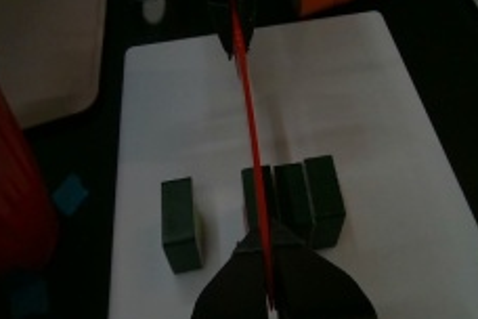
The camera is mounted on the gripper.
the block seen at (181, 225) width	2.3 cm
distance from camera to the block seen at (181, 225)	20.4 cm
